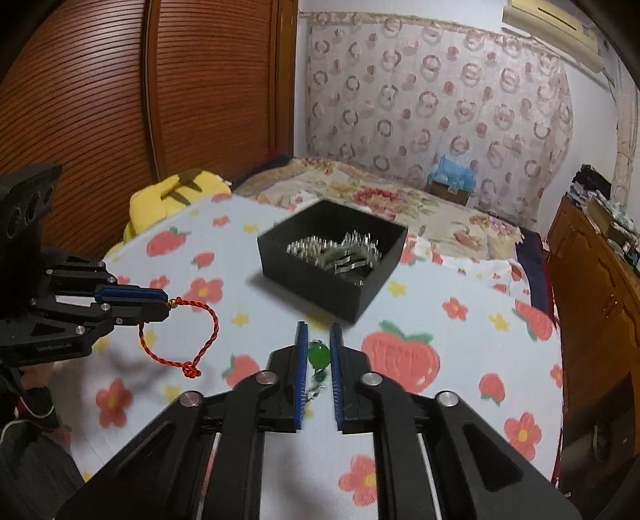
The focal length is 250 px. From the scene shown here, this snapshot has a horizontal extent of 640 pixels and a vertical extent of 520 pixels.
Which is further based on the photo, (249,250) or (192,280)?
(249,250)

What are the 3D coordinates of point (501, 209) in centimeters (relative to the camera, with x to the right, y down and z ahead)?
(145.6, -48.7, 153.4)

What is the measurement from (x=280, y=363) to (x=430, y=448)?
0.063 metres

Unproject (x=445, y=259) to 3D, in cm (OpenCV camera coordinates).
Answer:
(41.9, -3.6, 74.4)

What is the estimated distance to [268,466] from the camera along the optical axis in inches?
5.39

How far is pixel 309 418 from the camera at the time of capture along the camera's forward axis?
0.558ft

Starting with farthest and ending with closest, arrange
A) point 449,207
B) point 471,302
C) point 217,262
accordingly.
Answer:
point 449,207 > point 217,262 > point 471,302

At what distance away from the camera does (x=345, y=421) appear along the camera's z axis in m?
0.064

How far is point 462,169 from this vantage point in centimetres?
158.5

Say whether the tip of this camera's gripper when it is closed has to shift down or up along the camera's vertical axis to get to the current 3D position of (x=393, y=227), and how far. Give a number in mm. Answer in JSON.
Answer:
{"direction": "up", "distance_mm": 88}

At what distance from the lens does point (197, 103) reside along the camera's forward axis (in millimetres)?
749

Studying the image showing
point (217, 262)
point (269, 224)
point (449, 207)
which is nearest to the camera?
point (217, 262)

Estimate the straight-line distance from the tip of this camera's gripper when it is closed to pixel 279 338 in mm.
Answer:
111

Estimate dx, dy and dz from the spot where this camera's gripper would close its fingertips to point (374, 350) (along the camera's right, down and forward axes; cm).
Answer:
(5.1, 3.9, 9.1)

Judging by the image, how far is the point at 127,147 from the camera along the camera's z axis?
2.017 ft

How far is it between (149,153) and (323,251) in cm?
88.3

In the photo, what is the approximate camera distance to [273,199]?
999 millimetres

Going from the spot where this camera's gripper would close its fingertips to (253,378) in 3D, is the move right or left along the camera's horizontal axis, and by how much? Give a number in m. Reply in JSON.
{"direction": "left", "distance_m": 0.024}

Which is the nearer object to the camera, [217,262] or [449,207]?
[217,262]

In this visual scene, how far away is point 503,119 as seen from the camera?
1.181m

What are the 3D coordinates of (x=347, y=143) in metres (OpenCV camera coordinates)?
(0.250, -1.131, 1.986)

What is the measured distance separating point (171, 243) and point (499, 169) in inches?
82.05

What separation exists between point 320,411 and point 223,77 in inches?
47.80

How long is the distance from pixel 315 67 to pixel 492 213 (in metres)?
1.977

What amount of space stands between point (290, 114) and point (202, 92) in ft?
4.648

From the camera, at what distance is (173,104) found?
26.02 inches

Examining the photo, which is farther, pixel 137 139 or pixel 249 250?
pixel 137 139
